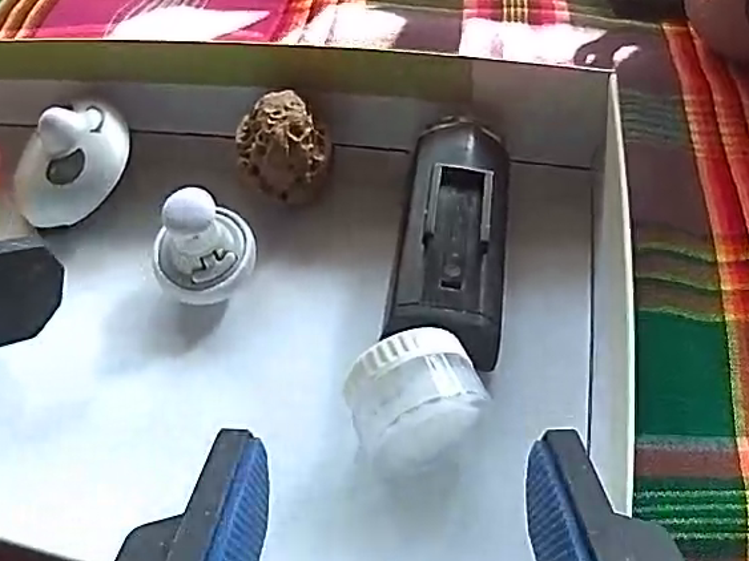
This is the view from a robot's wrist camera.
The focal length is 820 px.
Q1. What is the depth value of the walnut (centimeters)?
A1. approx. 20.1 cm

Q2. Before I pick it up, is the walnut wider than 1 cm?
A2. yep

